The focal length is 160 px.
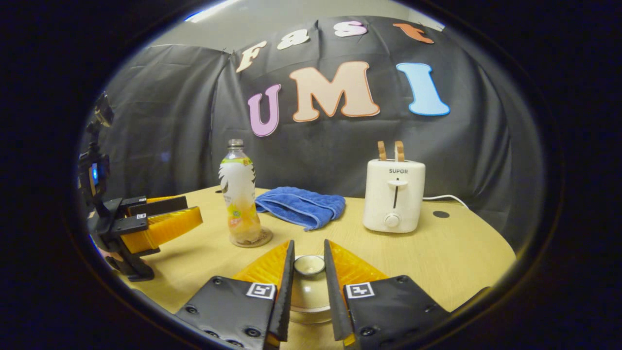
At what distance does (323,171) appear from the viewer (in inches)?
28.45

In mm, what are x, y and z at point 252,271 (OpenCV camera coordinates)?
(-40, 71, 82)

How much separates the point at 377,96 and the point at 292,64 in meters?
0.527

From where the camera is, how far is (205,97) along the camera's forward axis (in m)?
0.843

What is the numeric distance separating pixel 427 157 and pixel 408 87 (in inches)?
13.80

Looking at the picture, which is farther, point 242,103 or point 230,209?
point 242,103

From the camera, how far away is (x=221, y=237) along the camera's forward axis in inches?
11.45

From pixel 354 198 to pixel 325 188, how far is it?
15.7 centimetres

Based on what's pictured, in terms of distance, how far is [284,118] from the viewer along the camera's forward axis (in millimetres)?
750

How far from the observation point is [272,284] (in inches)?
2.54

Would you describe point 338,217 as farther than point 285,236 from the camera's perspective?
Yes

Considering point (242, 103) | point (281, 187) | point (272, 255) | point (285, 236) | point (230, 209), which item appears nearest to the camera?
point (272, 255)

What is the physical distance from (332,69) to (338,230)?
793 mm

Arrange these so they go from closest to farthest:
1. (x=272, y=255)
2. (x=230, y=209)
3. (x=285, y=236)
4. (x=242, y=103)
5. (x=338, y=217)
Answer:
(x=272, y=255), (x=230, y=209), (x=285, y=236), (x=338, y=217), (x=242, y=103)

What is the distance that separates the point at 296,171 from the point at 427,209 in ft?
2.020

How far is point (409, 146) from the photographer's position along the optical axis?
52.5 cm

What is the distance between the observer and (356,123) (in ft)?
2.013

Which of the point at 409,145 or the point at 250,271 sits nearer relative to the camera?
the point at 250,271

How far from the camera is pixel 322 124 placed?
679 millimetres

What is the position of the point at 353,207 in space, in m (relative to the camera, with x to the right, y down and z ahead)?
(0.145, 0.116, 0.527)

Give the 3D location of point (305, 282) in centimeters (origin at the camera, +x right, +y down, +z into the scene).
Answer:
(-0.5, 9.7, 10.3)

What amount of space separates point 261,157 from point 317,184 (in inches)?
14.44

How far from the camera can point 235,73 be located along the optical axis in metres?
0.823
